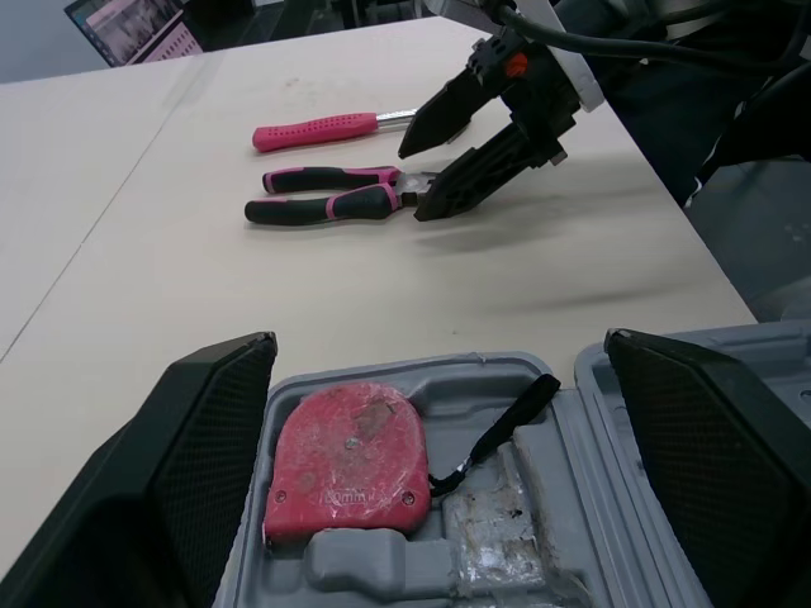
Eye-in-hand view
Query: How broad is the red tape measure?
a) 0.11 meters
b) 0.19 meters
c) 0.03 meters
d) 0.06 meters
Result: d
